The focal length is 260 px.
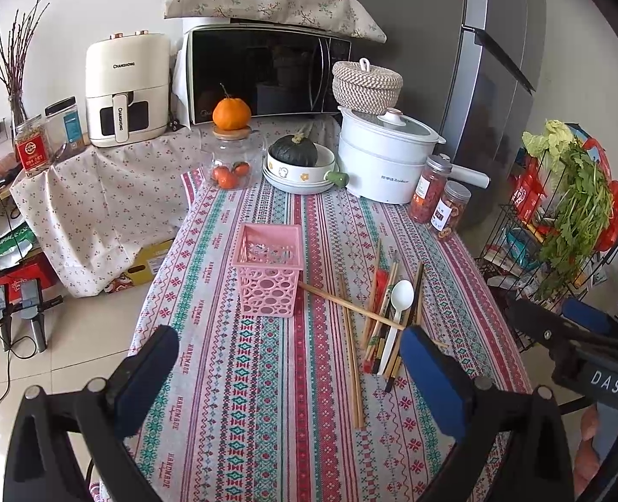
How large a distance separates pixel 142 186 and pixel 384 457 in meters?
0.75

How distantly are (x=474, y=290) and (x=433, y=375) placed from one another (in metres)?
0.43

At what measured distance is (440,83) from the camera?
0.57 metres

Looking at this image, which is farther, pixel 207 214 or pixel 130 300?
pixel 130 300

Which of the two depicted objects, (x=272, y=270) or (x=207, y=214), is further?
(x=207, y=214)

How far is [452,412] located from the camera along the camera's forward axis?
6.3 centimetres

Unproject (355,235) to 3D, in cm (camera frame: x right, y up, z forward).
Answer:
(8.7, 3.0, 48.7)

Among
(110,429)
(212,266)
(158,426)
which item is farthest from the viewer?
(212,266)

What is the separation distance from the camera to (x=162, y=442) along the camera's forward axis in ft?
0.61

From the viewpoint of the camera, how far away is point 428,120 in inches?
26.17

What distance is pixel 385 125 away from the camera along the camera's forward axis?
0.49 metres

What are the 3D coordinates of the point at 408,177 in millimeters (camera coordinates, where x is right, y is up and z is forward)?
(212, 154, 516)

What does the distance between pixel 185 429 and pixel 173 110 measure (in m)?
0.70

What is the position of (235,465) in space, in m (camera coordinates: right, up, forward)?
(-0.067, -0.212, 0.189)

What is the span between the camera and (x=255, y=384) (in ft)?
0.86

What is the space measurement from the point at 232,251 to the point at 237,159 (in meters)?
0.22

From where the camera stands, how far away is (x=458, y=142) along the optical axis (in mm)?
610

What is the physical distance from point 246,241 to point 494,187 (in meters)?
1.30

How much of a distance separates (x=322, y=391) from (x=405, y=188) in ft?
1.45

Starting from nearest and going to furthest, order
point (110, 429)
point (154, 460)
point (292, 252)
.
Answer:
point (110, 429) → point (154, 460) → point (292, 252)

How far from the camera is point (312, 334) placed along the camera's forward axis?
1.065ft

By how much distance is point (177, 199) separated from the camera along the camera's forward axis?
26.34 inches

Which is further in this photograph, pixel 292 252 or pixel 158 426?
pixel 292 252
